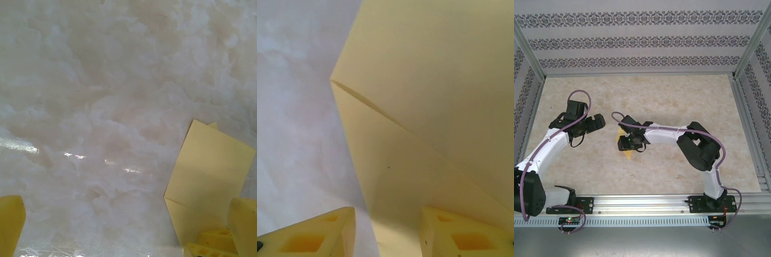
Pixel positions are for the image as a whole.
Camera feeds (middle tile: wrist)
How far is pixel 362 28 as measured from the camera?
8.7cm

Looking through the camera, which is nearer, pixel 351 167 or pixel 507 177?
pixel 507 177

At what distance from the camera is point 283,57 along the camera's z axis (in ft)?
0.358

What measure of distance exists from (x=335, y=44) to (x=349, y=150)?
4.5 cm

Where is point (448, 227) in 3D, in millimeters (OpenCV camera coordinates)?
(20, 31, 72)

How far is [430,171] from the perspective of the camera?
8.5 cm

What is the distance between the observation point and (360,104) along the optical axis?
93 mm

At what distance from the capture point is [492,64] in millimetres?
71

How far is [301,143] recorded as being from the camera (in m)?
0.114

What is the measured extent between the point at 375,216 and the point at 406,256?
0.022m

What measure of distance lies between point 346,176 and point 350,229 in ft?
0.089

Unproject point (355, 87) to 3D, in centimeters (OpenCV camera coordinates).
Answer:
(-1.2, -1.6, 9.3)

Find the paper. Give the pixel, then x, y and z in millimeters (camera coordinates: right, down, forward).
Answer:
(451, 104), at (23, -8, 78)

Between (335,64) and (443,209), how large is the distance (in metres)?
0.074

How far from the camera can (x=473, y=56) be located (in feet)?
0.239

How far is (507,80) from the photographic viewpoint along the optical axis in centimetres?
7.1

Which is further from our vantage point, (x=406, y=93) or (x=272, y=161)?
(x=272, y=161)

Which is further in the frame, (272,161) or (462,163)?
(272,161)
